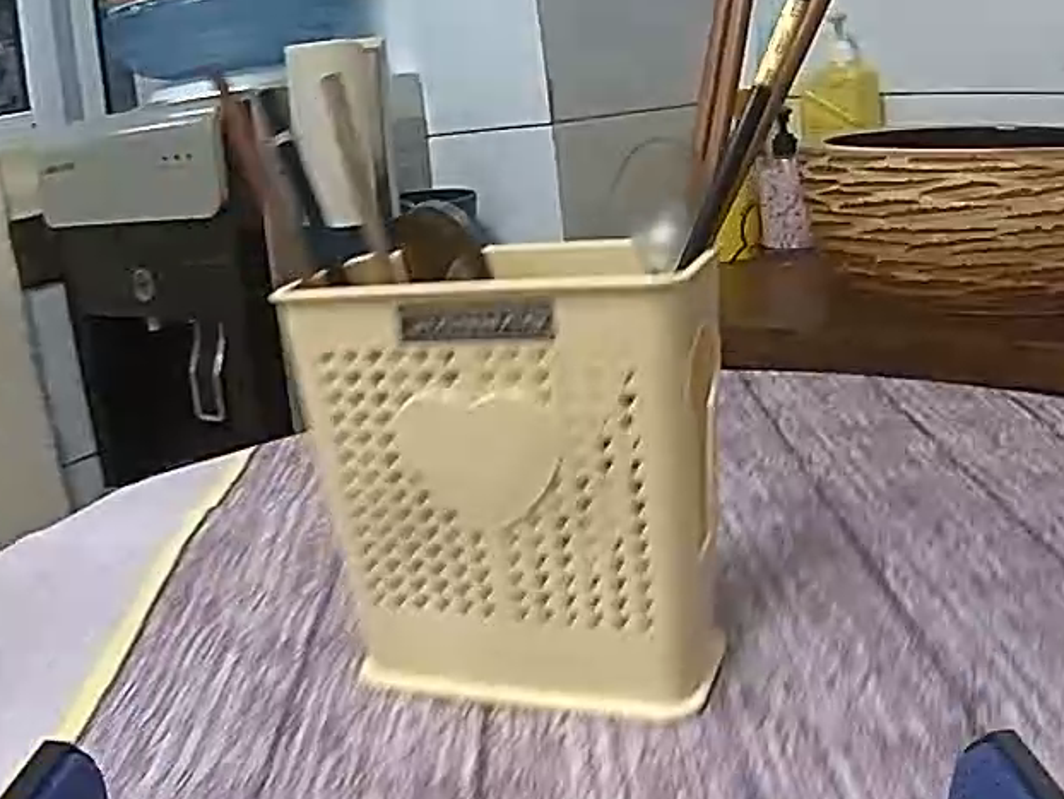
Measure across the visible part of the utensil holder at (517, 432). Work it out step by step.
Actual span ~ 13.6 cm
Edges: (322, 485), (714, 480)
Span in the image = sqrt((714 - 322)**2 + (485 - 480)**2) = 392 px
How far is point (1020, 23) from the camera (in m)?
1.044
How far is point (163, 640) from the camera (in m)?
0.441
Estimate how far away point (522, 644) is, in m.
0.364
